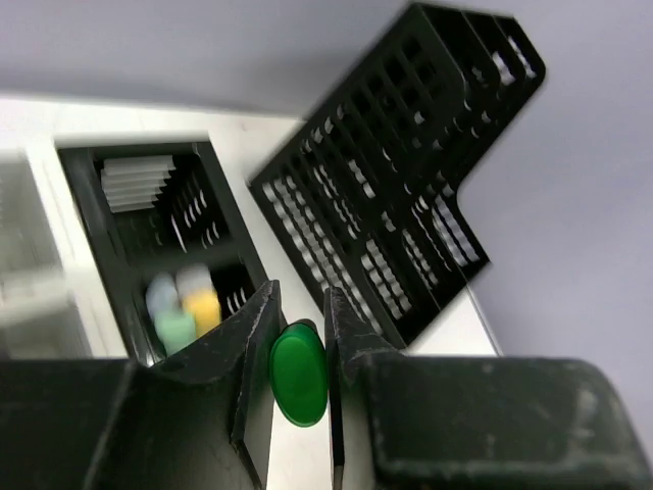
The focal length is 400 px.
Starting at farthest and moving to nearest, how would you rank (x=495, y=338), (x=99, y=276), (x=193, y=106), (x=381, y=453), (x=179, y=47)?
(x=495, y=338), (x=193, y=106), (x=179, y=47), (x=99, y=276), (x=381, y=453)

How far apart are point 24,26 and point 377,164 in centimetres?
31.9

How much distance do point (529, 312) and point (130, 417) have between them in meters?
0.745

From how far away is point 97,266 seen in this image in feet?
0.777

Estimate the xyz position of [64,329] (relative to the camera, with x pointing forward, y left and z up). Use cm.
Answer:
(22.4, 14.3, -4.5)

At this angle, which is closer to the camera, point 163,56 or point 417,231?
point 163,56

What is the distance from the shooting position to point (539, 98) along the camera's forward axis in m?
0.611

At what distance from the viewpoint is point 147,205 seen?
35.2 centimetres

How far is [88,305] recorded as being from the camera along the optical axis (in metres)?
0.223

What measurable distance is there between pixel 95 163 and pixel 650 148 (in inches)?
25.51

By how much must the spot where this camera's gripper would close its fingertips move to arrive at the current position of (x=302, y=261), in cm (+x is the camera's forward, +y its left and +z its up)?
(32.0, 1.4, 0.2)

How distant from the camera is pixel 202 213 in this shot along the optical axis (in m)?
0.318

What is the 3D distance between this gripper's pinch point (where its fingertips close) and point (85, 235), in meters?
0.163

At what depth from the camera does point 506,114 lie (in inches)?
19.09

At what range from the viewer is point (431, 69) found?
0.982ft

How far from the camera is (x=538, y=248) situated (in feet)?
2.117

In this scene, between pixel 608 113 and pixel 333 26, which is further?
pixel 608 113

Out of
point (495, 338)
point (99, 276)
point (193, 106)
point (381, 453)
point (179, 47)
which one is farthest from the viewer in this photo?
point (495, 338)

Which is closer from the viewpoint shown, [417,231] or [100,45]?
[100,45]

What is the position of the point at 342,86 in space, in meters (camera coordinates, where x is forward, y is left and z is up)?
(0.354, -0.021, 0.144)

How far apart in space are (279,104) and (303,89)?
40 millimetres

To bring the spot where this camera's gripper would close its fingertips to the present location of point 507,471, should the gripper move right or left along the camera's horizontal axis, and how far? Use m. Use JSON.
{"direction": "right", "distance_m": 0.019}

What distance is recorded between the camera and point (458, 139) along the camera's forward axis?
0.488m

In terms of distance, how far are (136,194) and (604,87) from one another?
0.618 meters

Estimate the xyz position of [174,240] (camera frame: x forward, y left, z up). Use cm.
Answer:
(36.6, 13.2, 0.8)

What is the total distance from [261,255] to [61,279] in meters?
0.254

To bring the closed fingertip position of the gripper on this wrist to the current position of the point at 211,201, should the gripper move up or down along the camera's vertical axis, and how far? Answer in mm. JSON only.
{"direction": "up", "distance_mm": 53}
